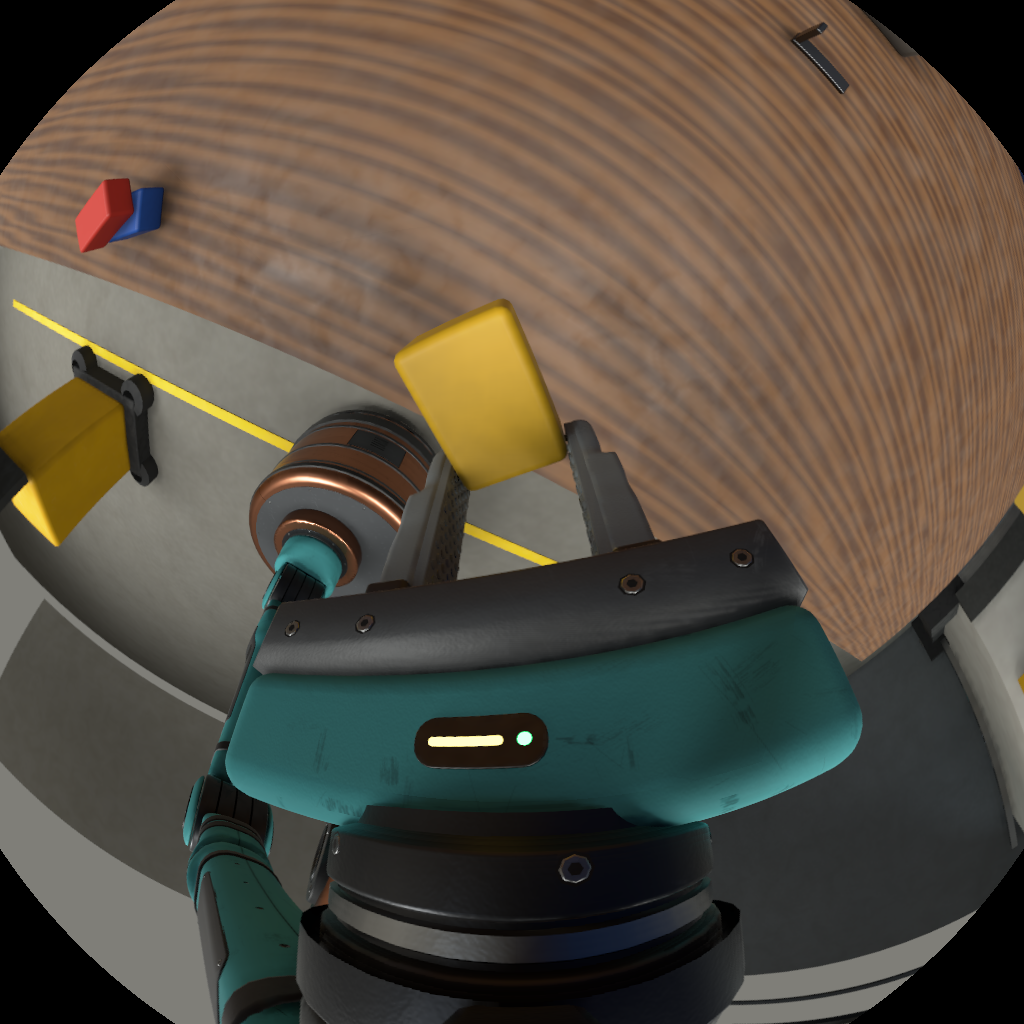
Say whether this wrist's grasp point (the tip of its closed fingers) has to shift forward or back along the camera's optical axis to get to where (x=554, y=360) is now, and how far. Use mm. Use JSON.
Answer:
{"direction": "forward", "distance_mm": 106}

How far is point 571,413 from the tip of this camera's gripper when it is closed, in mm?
151

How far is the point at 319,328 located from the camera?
9.21 inches

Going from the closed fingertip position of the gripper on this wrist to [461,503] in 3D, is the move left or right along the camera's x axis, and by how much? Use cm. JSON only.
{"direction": "left", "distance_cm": 2.0}

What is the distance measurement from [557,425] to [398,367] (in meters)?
0.057

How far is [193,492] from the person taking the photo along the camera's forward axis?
1356 millimetres

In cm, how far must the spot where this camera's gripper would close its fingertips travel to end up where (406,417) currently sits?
112.8

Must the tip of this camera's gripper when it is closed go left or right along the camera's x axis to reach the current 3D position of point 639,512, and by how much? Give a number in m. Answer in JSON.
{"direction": "right", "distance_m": 0.031}

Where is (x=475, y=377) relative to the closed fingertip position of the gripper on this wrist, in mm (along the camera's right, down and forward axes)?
(-13, -19, -39)

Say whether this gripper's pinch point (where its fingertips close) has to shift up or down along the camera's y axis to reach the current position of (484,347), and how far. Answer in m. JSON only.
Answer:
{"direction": "up", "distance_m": 0.027}

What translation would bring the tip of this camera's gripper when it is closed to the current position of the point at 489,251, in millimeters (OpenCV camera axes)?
(-16, -153, 56)

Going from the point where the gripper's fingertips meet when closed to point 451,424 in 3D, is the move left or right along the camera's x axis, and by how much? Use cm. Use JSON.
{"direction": "left", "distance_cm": 2.2}

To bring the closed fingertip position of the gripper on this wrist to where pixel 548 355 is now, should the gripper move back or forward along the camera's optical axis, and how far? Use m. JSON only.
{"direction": "forward", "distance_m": 0.104}

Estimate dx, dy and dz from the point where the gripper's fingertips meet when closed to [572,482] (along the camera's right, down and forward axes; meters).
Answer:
(0.053, -0.003, 0.175)

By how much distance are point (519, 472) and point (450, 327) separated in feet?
0.187

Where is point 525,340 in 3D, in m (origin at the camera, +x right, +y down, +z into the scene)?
(0.005, -0.058, 0.115)

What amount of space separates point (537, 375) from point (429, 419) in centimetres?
3.9

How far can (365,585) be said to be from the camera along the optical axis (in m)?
1.047

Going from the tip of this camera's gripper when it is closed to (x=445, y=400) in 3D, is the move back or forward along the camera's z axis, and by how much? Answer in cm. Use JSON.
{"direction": "back", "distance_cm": 3.4}

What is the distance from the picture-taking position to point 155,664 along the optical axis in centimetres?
315.1
